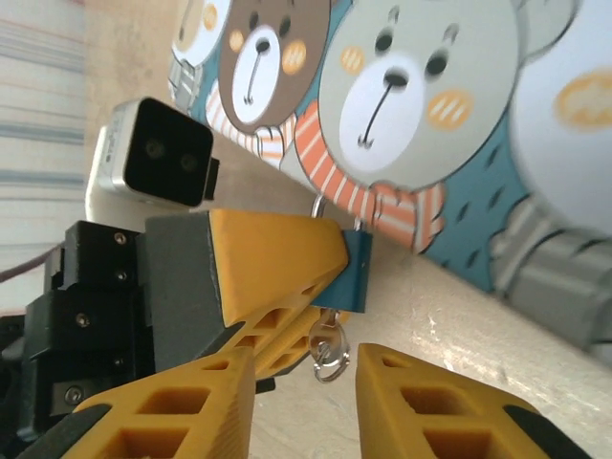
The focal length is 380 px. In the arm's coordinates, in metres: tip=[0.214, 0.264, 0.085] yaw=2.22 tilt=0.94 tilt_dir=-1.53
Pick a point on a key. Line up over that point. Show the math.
Key: at (330, 353)
Spot straight below the gripper: (450, 318)
Offset right in the image ≈ -0.013 m
Offset up in the image ≈ -0.006 m
Image right, in the arm's axes = (cos(yaw), sin(yaw)) = (cos(2.22), sin(2.22)) = (-0.605, 0.797)
Image up, in the arm's axes = (-sin(yaw), cos(yaw)) = (-0.797, -0.605)
Move = offset right × image right + offset up × image up = -0.013 × (-0.605, 0.797) + (-0.006) × (-0.797, -0.605) = (0.013, -0.007) m
Goal = tip + move = (0.214, 0.264) + (0.013, -0.007) = (0.227, 0.257) m
Distance to move = √(0.013² + (-0.007)²) = 0.015 m
Already lined up (within 0.02 m)? 0.015 < 0.02, so yes
